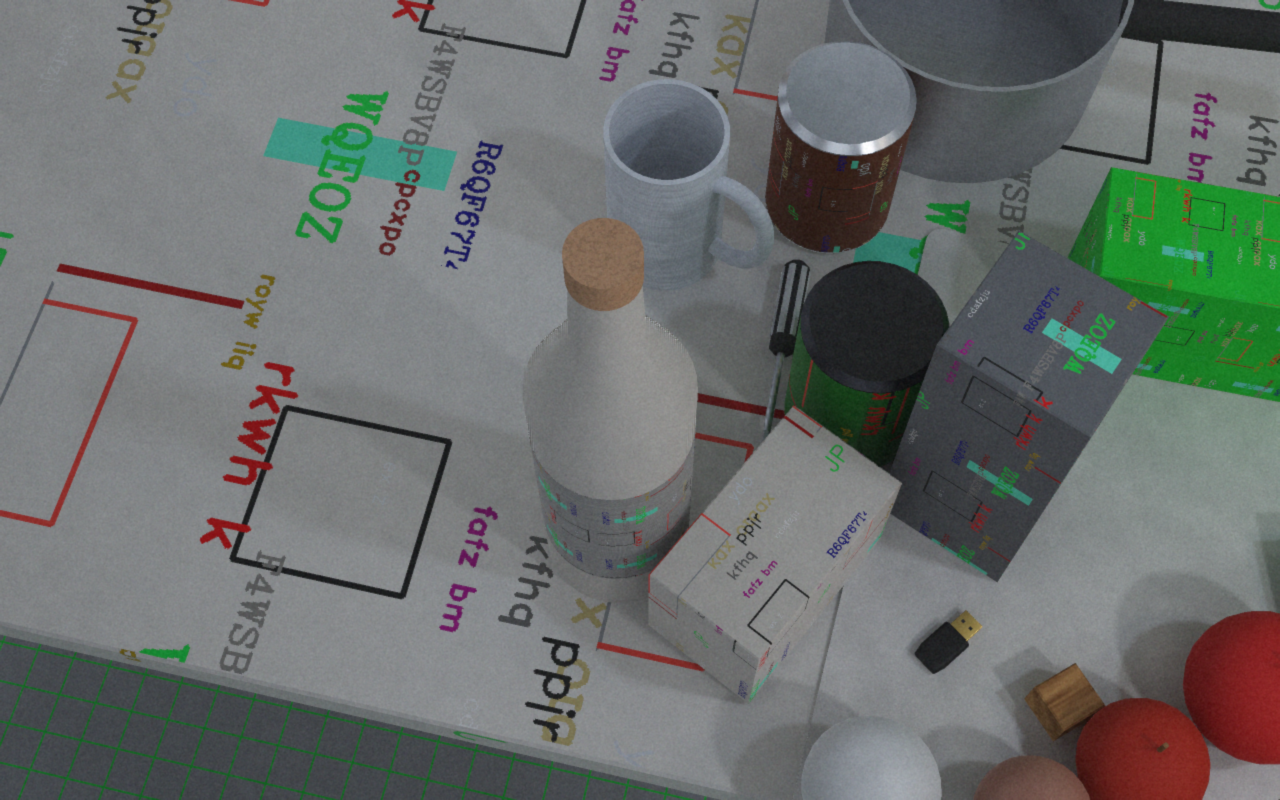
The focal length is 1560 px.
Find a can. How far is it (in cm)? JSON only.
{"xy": [865, 353], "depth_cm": 76.3}
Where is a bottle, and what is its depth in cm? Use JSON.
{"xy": [610, 421], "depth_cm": 64.0}
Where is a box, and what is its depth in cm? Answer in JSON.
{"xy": [770, 552], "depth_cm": 74.6}
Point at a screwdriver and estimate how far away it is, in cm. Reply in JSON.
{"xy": [785, 326], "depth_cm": 87.8}
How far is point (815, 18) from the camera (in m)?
0.988
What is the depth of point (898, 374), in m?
0.758
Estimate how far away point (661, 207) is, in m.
0.824
